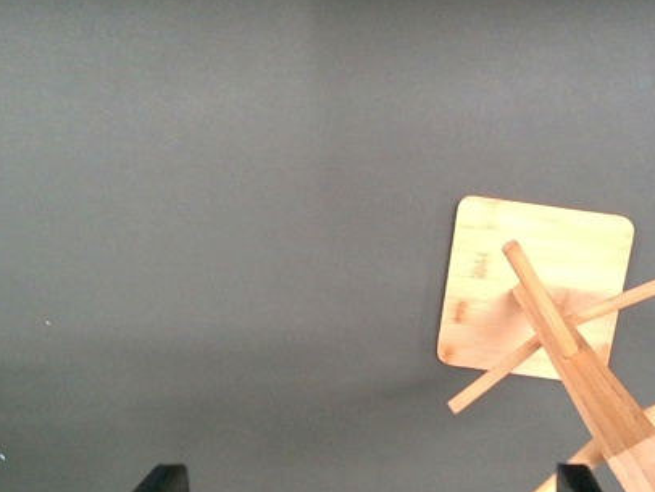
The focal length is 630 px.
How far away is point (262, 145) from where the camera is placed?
1.924ft

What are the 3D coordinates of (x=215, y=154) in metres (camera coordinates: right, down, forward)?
(-0.101, -0.084, 0.595)

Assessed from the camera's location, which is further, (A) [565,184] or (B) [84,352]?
(B) [84,352]

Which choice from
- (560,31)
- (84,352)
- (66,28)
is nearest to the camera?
(560,31)

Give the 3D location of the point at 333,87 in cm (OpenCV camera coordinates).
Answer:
(0.6, -14.2, 56.8)

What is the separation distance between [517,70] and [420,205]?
14.7 centimetres

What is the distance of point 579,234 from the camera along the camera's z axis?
0.541 m

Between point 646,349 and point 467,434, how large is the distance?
190 mm

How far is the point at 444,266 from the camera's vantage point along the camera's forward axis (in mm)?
575

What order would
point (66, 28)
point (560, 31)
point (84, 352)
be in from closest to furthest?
point (560, 31) < point (66, 28) < point (84, 352)

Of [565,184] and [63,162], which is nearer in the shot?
[565,184]

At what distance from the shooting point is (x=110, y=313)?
63.5 cm

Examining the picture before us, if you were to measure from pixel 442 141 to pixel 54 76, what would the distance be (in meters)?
0.362

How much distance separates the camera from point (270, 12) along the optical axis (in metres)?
0.568

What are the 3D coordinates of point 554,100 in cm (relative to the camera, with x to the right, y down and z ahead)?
(20.1, -12.9, 53.7)

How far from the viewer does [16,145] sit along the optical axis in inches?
24.58

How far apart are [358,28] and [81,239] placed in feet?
1.082

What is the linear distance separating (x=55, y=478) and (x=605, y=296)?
0.583 m

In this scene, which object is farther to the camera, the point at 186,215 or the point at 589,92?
the point at 186,215

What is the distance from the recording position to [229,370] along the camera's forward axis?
62.4 centimetres

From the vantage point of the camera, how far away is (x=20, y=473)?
67.8 cm

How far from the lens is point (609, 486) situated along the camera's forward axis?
58.2 cm

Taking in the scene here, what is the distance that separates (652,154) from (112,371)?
55.6cm
